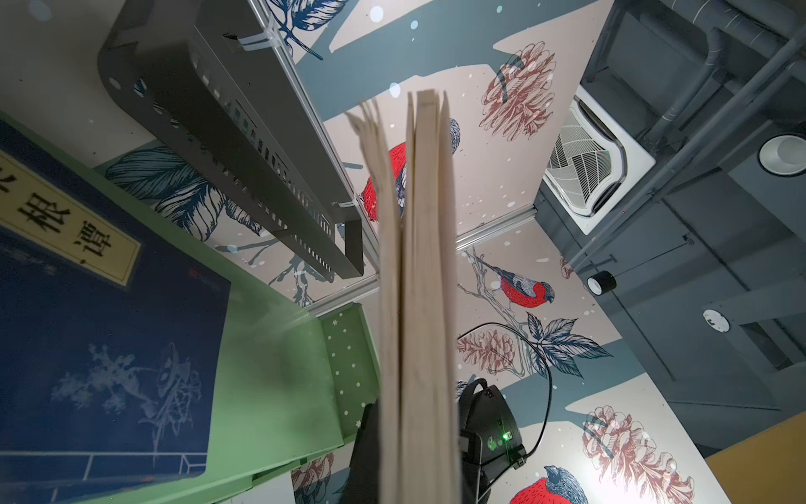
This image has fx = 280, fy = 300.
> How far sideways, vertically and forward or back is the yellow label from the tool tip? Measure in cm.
I'd say 16.8 cm left, 2.6 cm up and 6.8 cm forward.
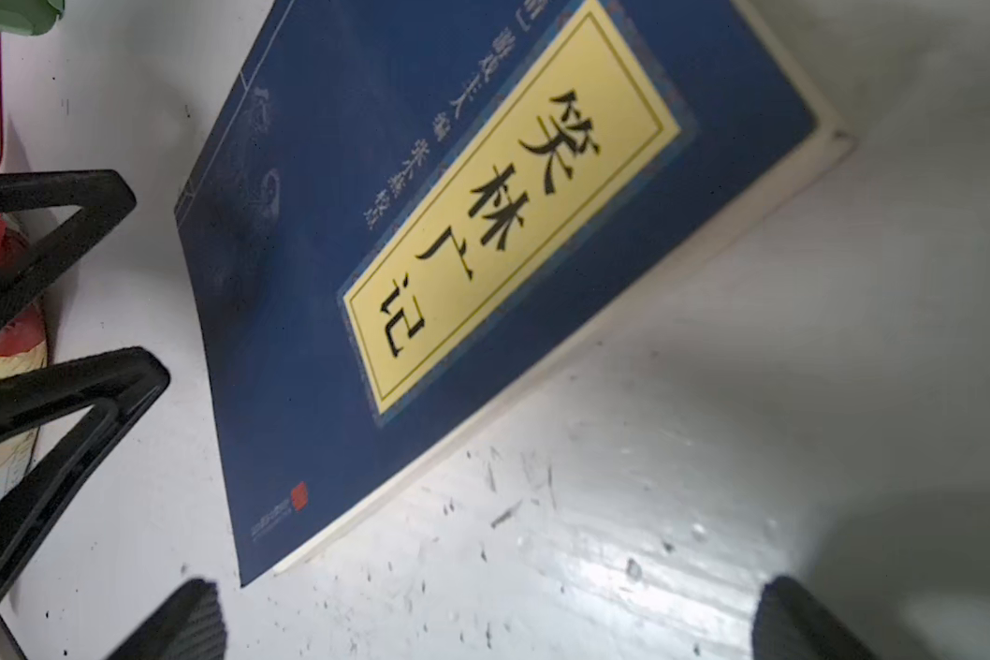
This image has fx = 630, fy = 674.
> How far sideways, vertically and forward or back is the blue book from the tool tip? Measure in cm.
I'd say 0.5 cm right, 5.6 cm up and 5.6 cm forward.
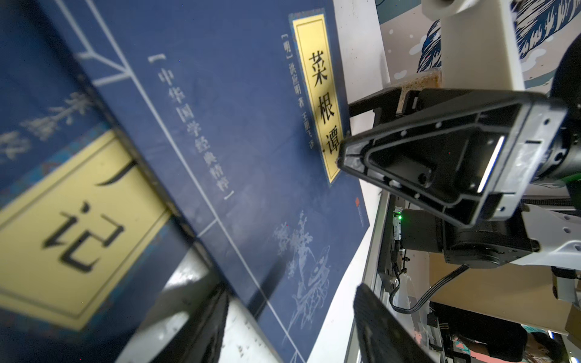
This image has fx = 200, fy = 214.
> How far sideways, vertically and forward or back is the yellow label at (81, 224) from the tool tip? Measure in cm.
I'd say 5.6 cm left, 5.3 cm up and 1.9 cm back.
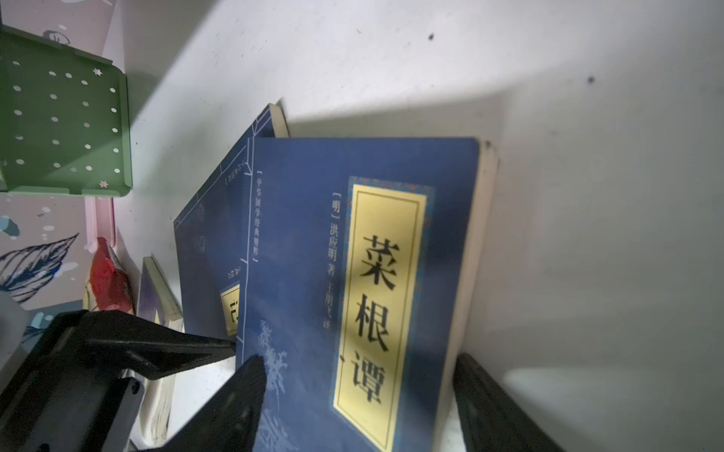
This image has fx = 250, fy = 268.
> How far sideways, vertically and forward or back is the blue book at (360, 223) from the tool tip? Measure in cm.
I'd say 0.1 cm left, 4.4 cm up and 2.5 cm forward.
